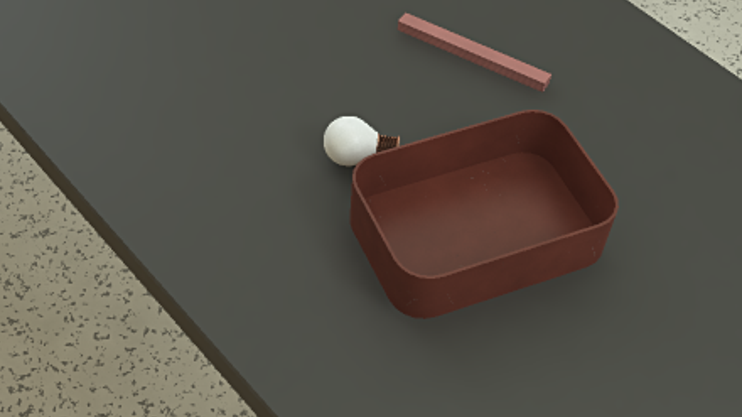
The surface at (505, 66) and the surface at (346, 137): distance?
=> Approximately 17.5 cm
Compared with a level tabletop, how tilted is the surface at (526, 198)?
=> Approximately 0°
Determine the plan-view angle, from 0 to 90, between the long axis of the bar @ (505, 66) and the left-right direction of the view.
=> Approximately 31°
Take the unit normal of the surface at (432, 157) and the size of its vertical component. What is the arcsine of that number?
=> Approximately 0°
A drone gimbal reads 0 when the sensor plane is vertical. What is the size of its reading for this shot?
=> Approximately 50°
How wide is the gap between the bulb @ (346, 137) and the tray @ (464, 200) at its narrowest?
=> Approximately 1.7 cm
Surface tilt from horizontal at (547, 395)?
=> Approximately 0°
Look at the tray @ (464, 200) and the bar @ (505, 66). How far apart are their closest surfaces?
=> Approximately 7.1 cm
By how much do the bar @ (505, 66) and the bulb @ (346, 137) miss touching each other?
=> Approximately 12.9 cm
